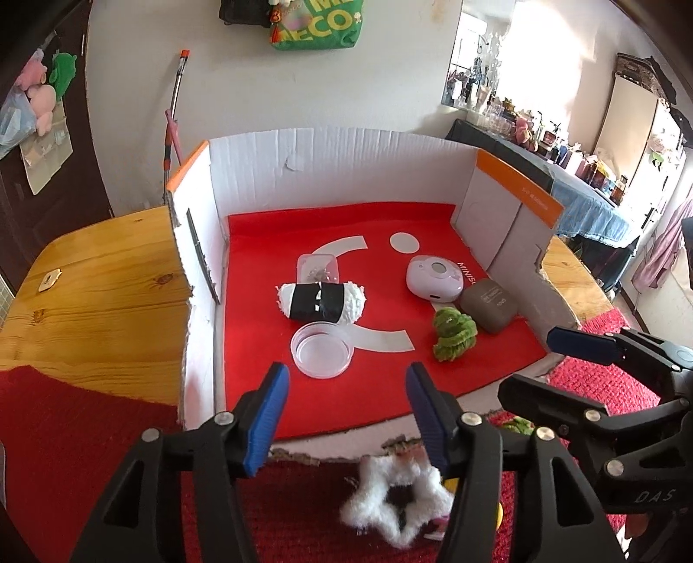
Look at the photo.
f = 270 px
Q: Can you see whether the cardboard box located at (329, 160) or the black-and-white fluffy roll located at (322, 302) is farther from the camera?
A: the cardboard box
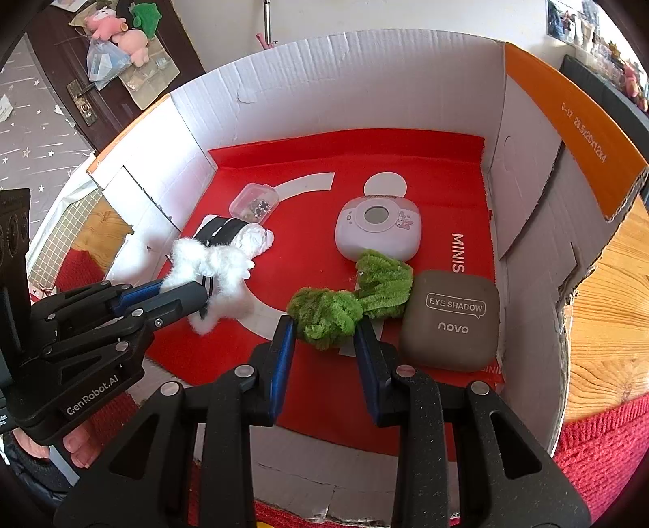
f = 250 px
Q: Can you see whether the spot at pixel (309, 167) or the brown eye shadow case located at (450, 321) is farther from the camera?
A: the spot at pixel (309, 167)
